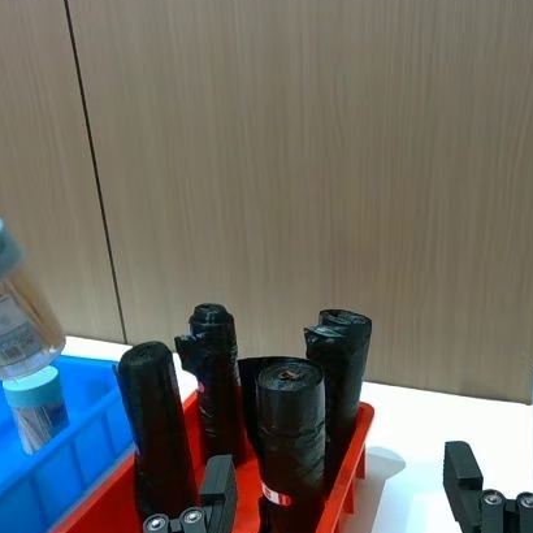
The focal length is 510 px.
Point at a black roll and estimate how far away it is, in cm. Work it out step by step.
Location: (164, 475)
Opposite edges: (133, 433), (183, 426)
Apparent span = sqrt((183 - 133)^2 + (433 - 426)^2) = 50 px
Physical span ≈ 3.6 cm
Depth = focal length * physical span / apparent span = 510 * 3.6 / 50 = 36.7 cm
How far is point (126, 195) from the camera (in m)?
0.668
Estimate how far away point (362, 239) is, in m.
0.591
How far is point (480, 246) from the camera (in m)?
0.551
